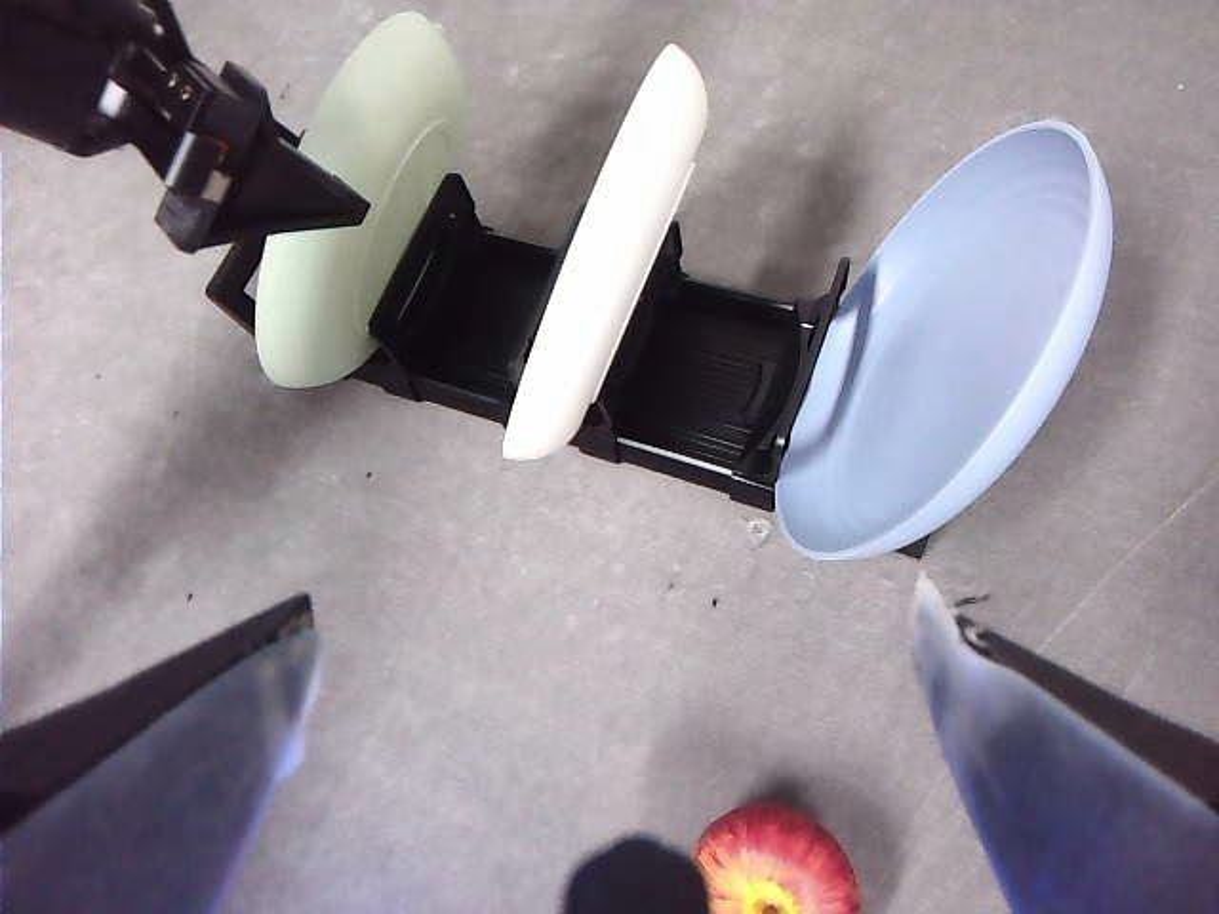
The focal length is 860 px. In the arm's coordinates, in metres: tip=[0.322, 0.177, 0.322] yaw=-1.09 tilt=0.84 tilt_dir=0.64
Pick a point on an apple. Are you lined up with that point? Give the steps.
Apple: pixel (768, 861)
Going straight down, the gripper lands at: (727, 790)
Gap right in the image ≈ 0.020 m
Gap up in the image ≈ -0.034 m
Image right, in the arm's axes = (cos(yaw), sin(yaw)) = (cos(-1.09), sin(-1.09)) = (0.462, -0.887)
Image up, in the arm's axes = (-sin(yaw), cos(yaw)) = (0.887, 0.462)
Move = gap right × image right + gap up × image up = 0.020 × (0.462, -0.887) + (-0.034) × (0.887, 0.462) = (-0.021, -0.033) m
Target = tip + move = (0.322, 0.177) + (-0.021, -0.033) = (0.301, 0.144) m
Distance to move = √((-0.021)² + (-0.033)²) = 0.039 m
Lined up (within 0.02 m)? 0.039 ≥ 0.02, so no
